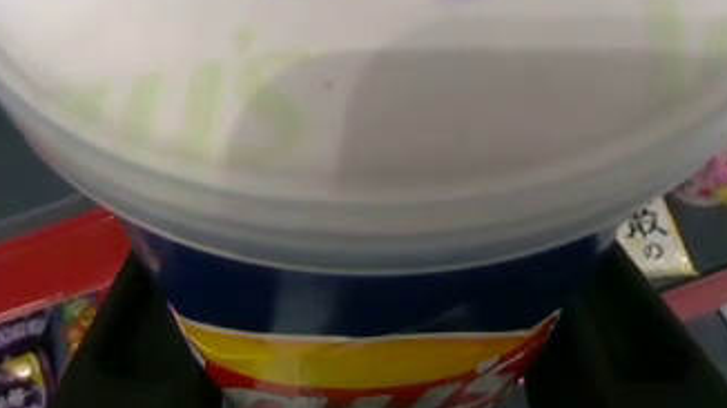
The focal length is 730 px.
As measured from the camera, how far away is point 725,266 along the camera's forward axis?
2.459 ft

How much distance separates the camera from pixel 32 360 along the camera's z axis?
72.3 centimetres

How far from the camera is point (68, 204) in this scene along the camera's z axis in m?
0.340

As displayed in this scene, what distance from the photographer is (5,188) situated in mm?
351

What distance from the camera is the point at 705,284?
0.747 meters
